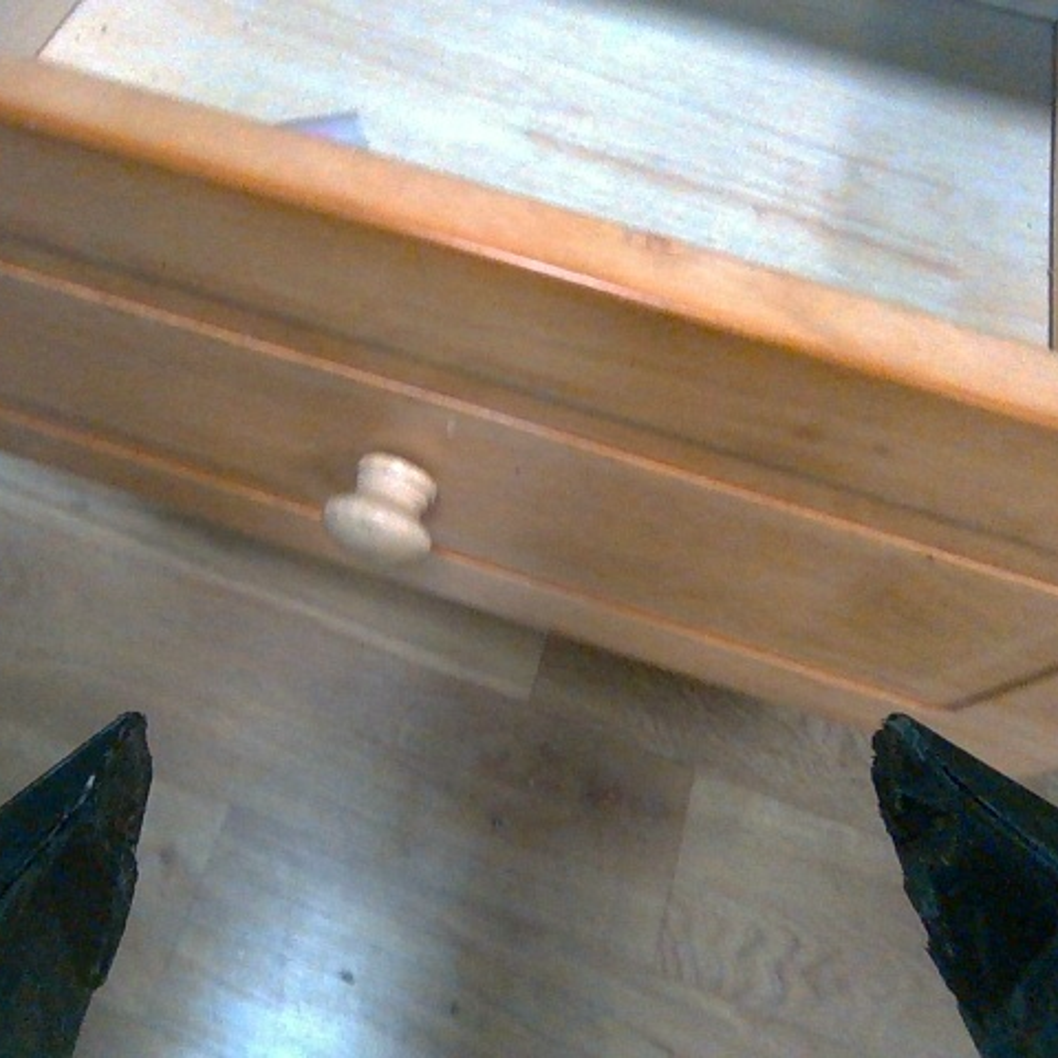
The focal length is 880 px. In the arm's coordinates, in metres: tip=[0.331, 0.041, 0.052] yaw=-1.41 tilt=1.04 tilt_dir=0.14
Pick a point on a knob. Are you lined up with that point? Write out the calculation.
Knob: pixel (378, 503)
Where the gripper would land if lowered vertically: (411, 966)
Gap right in the picture: about -0.017 m
Gap up in the picture: about 0.071 m
Picture right, in the arm's axes = (cos(yaw), sin(yaw)) = (cos(-1.41), sin(-1.41)) = (0.160, -0.987)
Picture up, in the arm's axes = (-sin(yaw), cos(yaw)) = (0.987, 0.160)
Move = gap right * picture right + gap up * picture up = -0.017 * (0.160, -0.987) + 0.071 * (0.987, 0.160) = (0.067, 0.028) m
Target = tip + move = (0.331, 0.041) + (0.067, 0.028) = (0.398, 0.069) m
Length of the move = sqrt(0.067^2 + 0.028^2) = 0.073 m
Lined up (within 0.02 m)? 0.073 >= 0.02, so no
